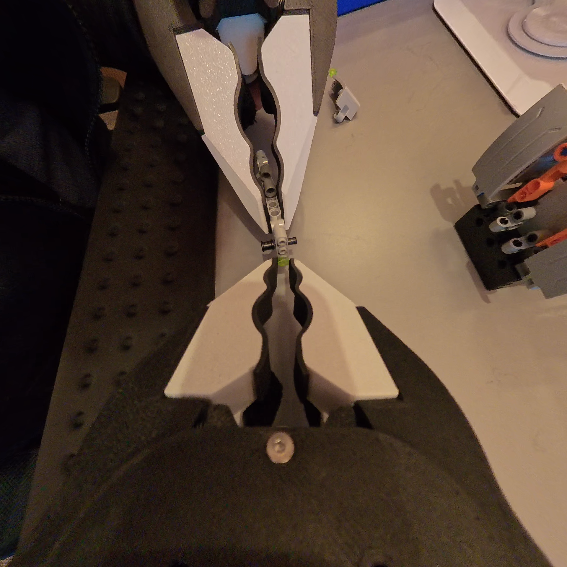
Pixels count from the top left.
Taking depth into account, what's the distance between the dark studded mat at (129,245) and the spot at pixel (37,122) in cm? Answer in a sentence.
The straight-line distance between the dark studded mat at (129,245) and the spot at pixel (37,122) is 12.1 cm.
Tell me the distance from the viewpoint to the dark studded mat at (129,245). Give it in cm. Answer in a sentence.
The z-distance from the camera to the dark studded mat at (129,245) is 17.9 cm.
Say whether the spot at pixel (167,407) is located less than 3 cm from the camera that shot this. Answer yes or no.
No
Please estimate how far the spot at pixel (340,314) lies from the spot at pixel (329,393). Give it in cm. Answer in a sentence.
A straight line from the spot at pixel (340,314) to the spot at pixel (329,393) would be 3.1 cm long.
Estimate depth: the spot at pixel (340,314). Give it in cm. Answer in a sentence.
The camera depth at the spot at pixel (340,314) is 9.1 cm.
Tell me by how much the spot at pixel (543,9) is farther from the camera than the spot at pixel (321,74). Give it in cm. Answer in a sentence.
The difference in camera distance, the spot at pixel (543,9) minus the spot at pixel (321,74), is 12.2 cm.
